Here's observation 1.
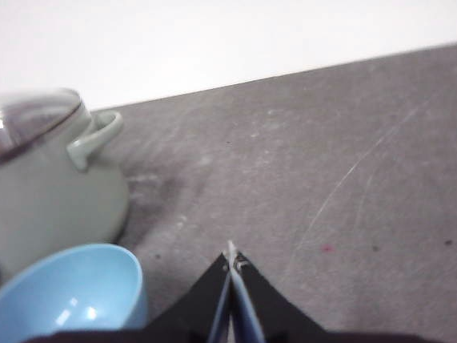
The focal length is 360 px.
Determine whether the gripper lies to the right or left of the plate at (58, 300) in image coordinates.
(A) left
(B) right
B
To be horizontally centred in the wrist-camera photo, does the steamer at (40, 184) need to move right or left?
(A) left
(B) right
B
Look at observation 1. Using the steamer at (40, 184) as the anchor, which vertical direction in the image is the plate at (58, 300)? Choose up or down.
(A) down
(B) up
A
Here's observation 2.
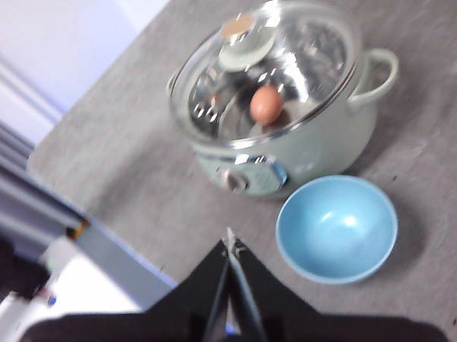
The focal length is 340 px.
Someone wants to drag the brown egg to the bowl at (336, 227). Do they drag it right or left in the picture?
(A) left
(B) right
B
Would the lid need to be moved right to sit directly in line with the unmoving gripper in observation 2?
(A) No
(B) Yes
A
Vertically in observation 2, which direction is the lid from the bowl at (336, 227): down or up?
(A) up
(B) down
A
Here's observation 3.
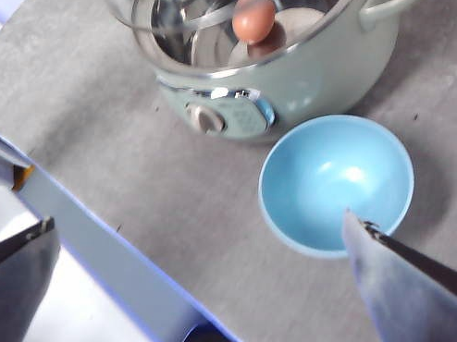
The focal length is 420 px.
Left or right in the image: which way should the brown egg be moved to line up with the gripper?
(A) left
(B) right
A
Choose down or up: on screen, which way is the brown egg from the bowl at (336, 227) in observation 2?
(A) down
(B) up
B
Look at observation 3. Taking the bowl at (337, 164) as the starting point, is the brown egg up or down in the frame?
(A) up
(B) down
A
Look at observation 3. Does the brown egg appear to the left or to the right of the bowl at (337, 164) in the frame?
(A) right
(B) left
B
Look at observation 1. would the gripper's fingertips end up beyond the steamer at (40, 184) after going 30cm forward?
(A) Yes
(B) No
A
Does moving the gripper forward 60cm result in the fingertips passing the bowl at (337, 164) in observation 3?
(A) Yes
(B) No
A
